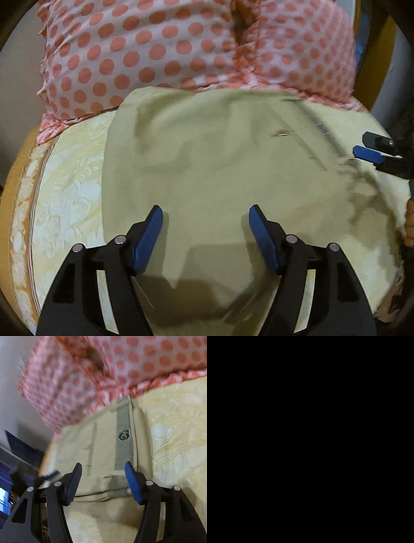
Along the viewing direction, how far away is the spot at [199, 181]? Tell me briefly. Close to 14.0 centimeters.
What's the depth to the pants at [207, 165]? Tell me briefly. Depth: 14.9 centimeters.
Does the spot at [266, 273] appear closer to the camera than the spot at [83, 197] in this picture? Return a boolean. true
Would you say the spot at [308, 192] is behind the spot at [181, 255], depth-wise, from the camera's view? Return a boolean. true
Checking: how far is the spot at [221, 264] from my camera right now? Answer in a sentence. I'd estimate 10.7 centimeters.
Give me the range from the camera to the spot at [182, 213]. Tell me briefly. 12.1 centimeters or so.
